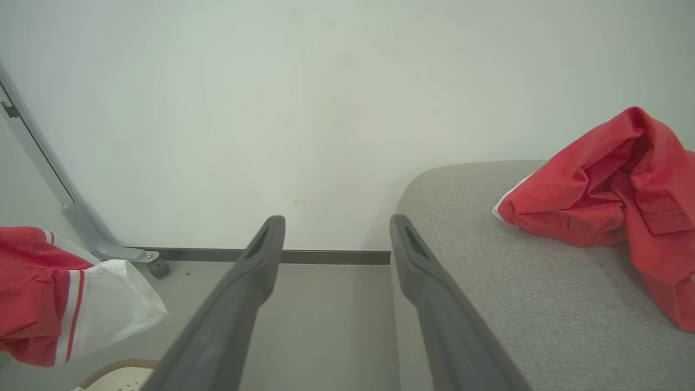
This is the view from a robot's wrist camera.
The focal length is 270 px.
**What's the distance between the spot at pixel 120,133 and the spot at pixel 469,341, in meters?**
0.830 meters.

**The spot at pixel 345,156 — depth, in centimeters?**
59.0 centimeters.

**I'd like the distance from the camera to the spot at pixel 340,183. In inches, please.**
24.9 inches.

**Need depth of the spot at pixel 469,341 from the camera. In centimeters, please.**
6.1 centimeters.

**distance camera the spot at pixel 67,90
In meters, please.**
0.568 meters.

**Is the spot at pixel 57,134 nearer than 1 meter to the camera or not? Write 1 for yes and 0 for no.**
1

